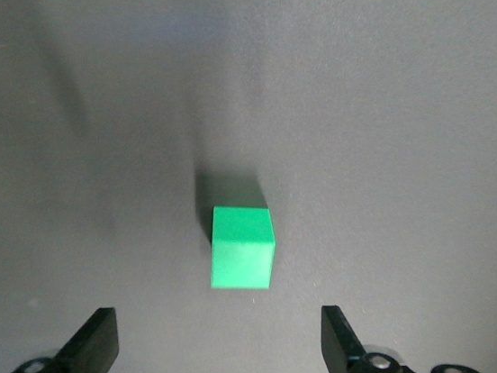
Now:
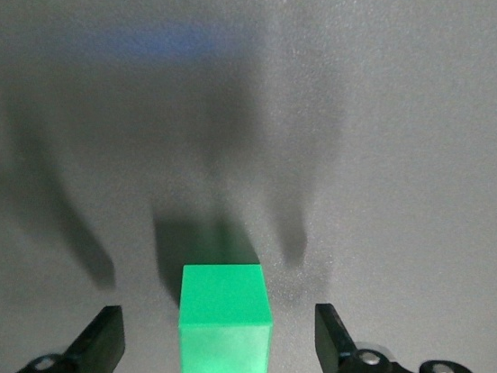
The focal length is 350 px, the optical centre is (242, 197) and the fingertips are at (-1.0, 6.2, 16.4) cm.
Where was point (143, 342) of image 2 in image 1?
[180, 265]
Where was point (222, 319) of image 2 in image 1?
[241, 239]
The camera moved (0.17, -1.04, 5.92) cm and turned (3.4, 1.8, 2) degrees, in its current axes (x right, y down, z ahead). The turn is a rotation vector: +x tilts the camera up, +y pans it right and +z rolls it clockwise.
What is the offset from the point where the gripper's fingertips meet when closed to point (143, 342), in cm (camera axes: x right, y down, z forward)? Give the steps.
In image 1: (180, 265)
Lens distortion: small
Corrected for the turn = (180, 265) rotated by (-3.4, -1.8, -2) degrees = (170, 290)
Disparity in y = 290 - 342 = -52 px
Pixels from centre = 290 - 197 = 93 px
Depth = (focal length * move down - pixels from centre * move ahead) / disparity = (350 * (-1.04) - 93 * 5.92) / (-52) = (-364 - 550.56) / (-52) = -914.56 / (-52) = 17.6 cm
Right of the camera = (x - centre x) * depth / focal length = (143 - 242) * 17.6 / 350 = -5.0 cm
Down from the camera = (y - centre y) * depth / focal length = (342 - 197) * 17.6 / 350 = 7.3 cm
Offset = (right, down, depth) - fingertips = (-5.0, 7.3, 17.6) - (-1.0, 6.2, 16.4) = (-4.0, 1.1, 1.2) cm
Is that point where the fingertips would close? maybe
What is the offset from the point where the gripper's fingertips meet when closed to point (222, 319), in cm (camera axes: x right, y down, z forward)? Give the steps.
In image 1: (241, 239)
Lens distortion: small
Corrected for the turn = (241, 239) rotated by (-3.4, -1.8, -2) degrees = (232, 260)
Disparity in y = 260 - 319 = -59 px
Pixels from centre = 260 - 197 = 63 px
Depth = (focal length * move down - pixels from centre * move ahead) / disparity = (350 * (-1.04) - 63 * 5.92) / (-59) = (-364 - 372.96) / (-59) = -736.96 / (-59) = 12.5 cm
Right of the camera = (x - centre x) * depth / focal length = (222 - 242) * 12.5 / 350 = -0.7 cm
Down from the camera = (y - centre y) * depth / focal length = (319 - 197) * 12.5 / 350 = 4.4 cm
Offset = (right, down, depth) - fingertips = (-0.7, 4.4, 12.5) - (-1.0, 6.2, 16.4) = (0.3, -1.8, -3.9) cm
Is that point where the fingertips would close? no
